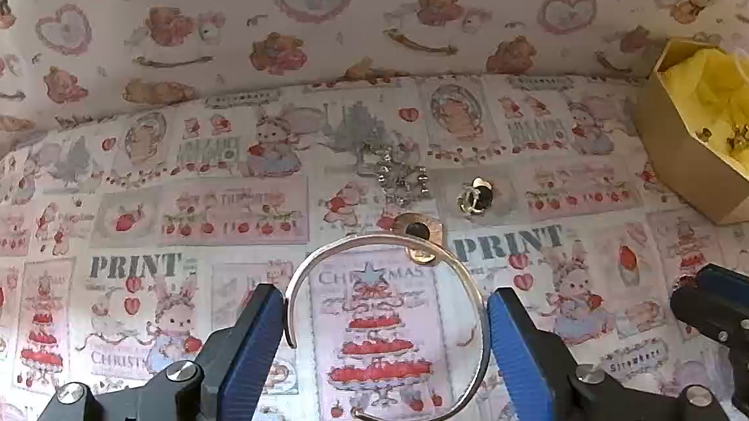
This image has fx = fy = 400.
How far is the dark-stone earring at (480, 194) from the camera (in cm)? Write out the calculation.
True size ≈ 1.9 cm
Opposite edges: (464, 213), (491, 183)
Apparent size = √((491 − 464)² + (213 − 183)²) = 40 px
Depth = focal length × true size ÷ apparent size = 400 × 1.9 ÷ 40 = 19.0 cm
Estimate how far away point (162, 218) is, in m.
0.176
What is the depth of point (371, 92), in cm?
21.9
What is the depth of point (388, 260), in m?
0.173
